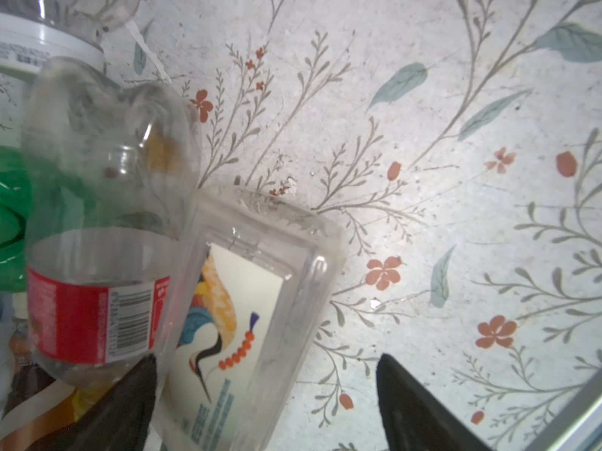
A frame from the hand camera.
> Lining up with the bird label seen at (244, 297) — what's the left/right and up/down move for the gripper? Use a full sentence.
The planar move that aligns the end effector with the bird label seen at (244, 297) is 6 mm to the left and 35 mm up.
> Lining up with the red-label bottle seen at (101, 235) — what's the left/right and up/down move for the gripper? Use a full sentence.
The planar move that aligns the end effector with the red-label bottle seen at (101, 235) is 56 mm to the left and 46 mm up.
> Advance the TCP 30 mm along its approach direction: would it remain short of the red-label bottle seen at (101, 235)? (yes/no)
No
